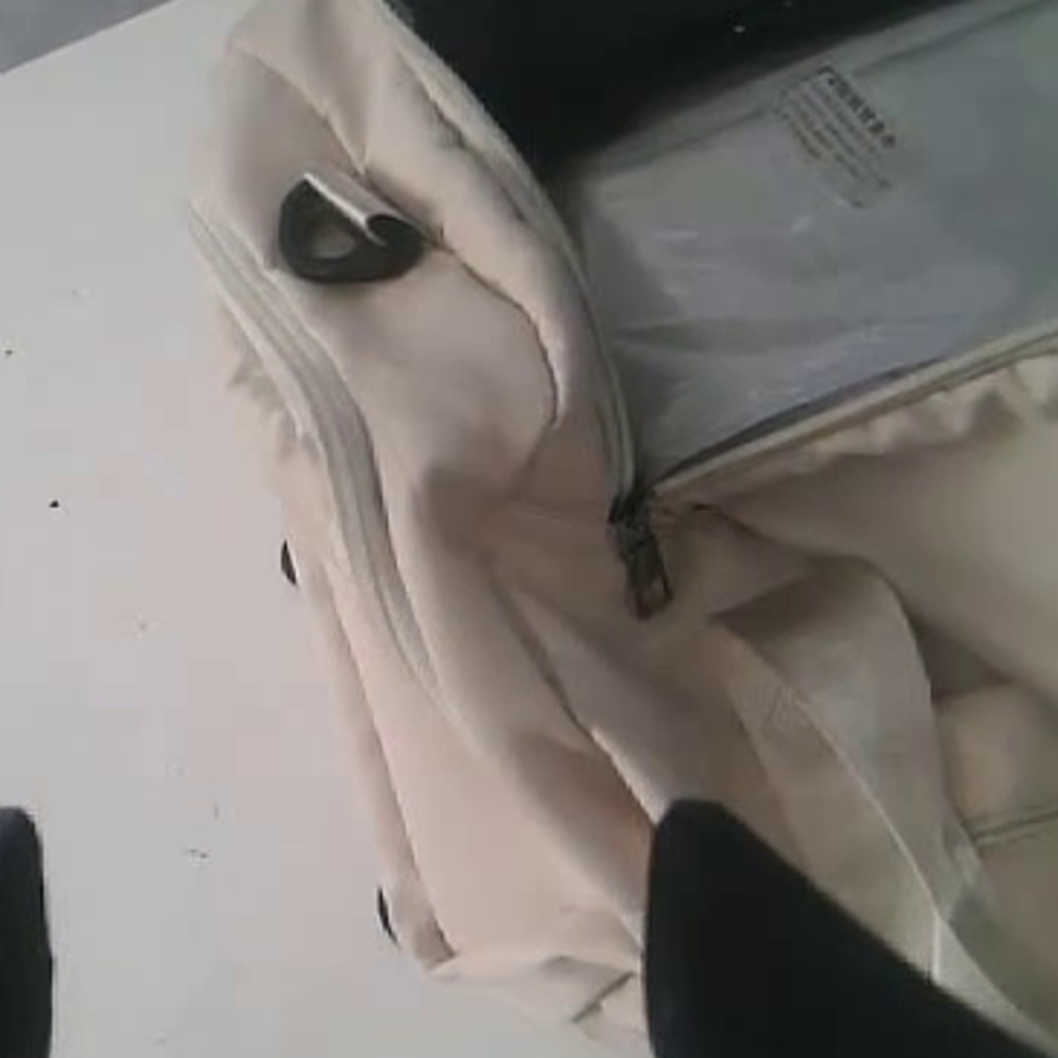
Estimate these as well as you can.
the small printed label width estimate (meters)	0.03
